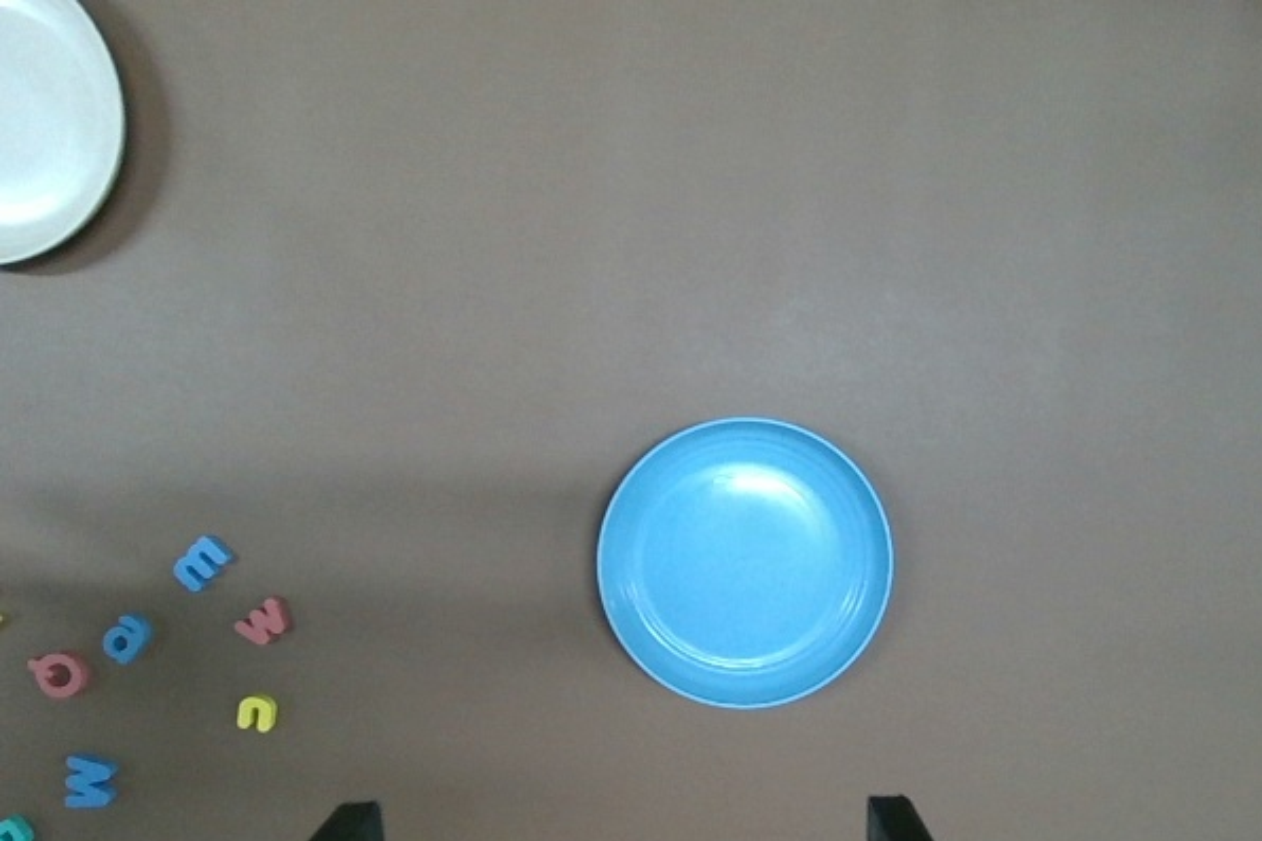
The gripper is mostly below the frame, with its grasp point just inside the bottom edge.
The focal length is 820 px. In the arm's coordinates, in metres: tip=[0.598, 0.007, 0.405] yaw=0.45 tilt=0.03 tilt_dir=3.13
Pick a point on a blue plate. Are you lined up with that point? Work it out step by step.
Blue plate: at (746, 551)
Where the gripper would land: (678, 538)
Gap right in the picture ~ 0.048 m
Gap up in the picture ~ -0.010 m
Picture right, in the arm's axes = (cos(yaw), sin(yaw)) = (cos(0.45), sin(0.45)) = (0.900, 0.435)
Picture up, in the arm's axes = (-sin(yaw), cos(yaw)) = (-0.435, 0.900)
Move = gap right * picture right + gap up * picture up = 0.048 * (0.900, 0.435) + (-0.010) * (-0.435, 0.900) = (0.048, 0.012) m
Target = tip + move = (0.598, 0.007) + (0.048, 0.012) = (0.646, 0.019) m
Distance to move = sqrt(0.048**2 + 0.012**2) = 0.049 m
Lined up (within 0.02 m)? 0.049 >= 0.02, so no
